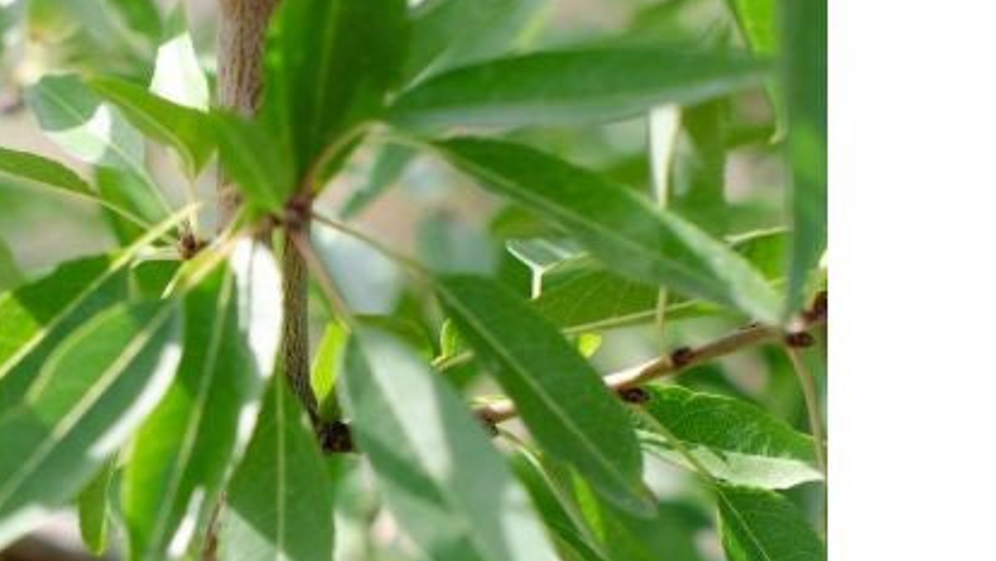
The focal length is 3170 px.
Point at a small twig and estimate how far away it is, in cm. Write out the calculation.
Pixel: (679, 362)
Edge pixels: (479, 417), (823, 314)
Span in pixels = sqrt((823 - 479)^2 + (417 - 314)^2) = 359 px
True span ≈ 4.9 cm
Distance from the camera = focal length * true span / span in pixels = 3170 * 4.9 / 359 = 43.3 cm
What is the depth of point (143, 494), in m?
0.37
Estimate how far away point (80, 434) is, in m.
0.36
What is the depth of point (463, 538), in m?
0.36
